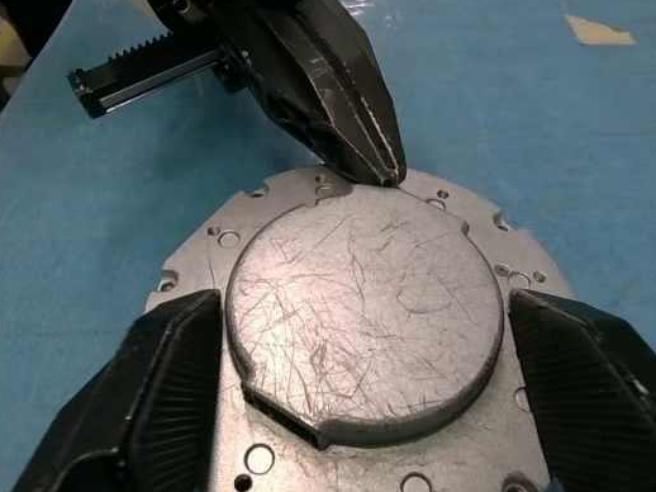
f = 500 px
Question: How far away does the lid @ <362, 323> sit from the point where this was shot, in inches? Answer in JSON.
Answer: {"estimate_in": 3.7}

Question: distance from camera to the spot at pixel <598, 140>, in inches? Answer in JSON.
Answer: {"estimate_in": 7.9}

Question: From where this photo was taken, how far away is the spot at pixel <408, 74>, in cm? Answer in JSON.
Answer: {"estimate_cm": 23.3}

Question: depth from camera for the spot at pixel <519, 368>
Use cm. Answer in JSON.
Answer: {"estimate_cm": 9.6}

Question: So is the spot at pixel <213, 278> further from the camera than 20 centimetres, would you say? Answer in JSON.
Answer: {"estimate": false}

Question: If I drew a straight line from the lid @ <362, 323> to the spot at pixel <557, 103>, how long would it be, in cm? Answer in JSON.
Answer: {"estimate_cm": 16.7}

